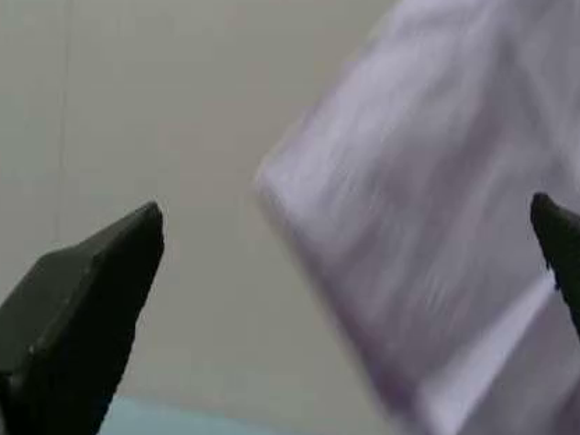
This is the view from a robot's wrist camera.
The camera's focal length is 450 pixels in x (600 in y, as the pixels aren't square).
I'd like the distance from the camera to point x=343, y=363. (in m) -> Around 0.647 meters.
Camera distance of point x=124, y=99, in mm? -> The depth is 713 millimeters.
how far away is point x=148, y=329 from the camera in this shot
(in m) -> I'd say 0.698 meters.
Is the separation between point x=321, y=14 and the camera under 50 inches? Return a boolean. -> true
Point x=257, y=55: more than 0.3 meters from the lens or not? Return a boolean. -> true
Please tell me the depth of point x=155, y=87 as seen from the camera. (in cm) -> 70.4 centimeters or so.
